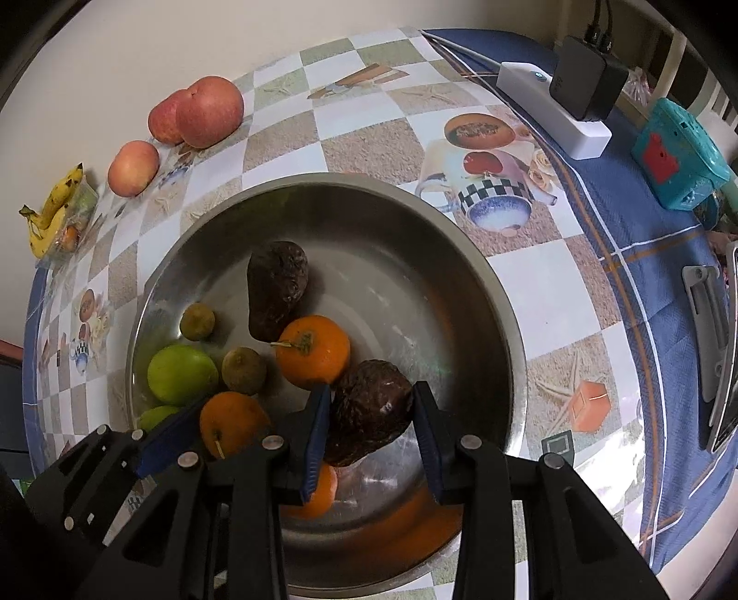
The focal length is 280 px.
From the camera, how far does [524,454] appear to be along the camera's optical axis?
0.400 feet

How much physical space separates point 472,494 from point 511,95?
0.985 ft

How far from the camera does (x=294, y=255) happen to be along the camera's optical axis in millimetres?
146

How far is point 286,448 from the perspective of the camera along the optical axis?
0.08 m

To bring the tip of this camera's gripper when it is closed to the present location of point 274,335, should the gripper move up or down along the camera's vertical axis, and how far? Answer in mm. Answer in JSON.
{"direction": "up", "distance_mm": 27}

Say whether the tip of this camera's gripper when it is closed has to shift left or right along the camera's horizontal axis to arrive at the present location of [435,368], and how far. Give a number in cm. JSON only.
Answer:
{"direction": "right", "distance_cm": 3.4}

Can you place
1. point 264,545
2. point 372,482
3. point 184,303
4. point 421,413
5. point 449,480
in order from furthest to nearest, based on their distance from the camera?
point 184,303 > point 372,482 > point 421,413 > point 449,480 > point 264,545

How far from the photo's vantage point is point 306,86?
0.759 ft

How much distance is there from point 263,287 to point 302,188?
0.203ft

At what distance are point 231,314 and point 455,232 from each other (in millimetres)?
145

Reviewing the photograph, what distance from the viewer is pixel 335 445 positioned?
0.12 meters

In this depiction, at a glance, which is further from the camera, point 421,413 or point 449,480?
point 421,413

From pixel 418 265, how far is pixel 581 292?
103 millimetres

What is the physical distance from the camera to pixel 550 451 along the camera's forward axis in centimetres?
11.8

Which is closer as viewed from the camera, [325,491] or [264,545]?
[264,545]

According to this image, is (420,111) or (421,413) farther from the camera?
(420,111)

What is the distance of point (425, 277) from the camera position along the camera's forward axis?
14.4 cm

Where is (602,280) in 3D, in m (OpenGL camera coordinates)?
(0.148, 0.023, -0.131)

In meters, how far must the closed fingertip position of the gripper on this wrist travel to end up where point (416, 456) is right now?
0.04

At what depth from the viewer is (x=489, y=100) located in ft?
0.55

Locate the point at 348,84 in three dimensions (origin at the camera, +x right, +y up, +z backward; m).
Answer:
(-0.019, 0.240, -0.218)

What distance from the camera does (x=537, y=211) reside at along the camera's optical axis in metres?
0.15

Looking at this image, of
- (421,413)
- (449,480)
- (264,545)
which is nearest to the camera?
(264,545)

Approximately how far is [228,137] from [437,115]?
0.21 metres

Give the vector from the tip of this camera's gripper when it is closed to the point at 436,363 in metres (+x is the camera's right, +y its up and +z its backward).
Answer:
(0.035, 0.013, -0.013)

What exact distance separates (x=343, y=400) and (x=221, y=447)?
0.06 metres

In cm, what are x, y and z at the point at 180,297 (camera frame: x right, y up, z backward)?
(-13.3, 1.4, -16.9)
